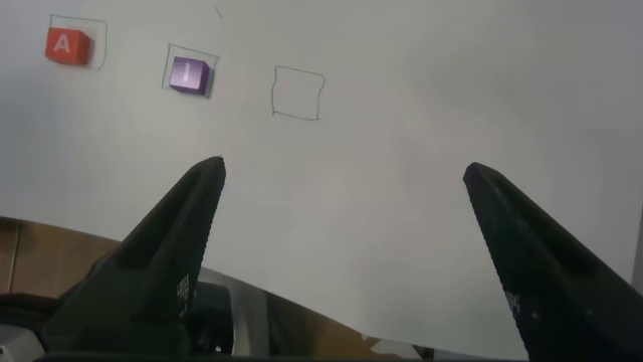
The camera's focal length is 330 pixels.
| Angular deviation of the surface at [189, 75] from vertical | 86° |
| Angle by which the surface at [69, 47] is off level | 3° |
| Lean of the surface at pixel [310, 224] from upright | 90° |
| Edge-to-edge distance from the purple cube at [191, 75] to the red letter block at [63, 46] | 90 mm |
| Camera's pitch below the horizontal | 87° |
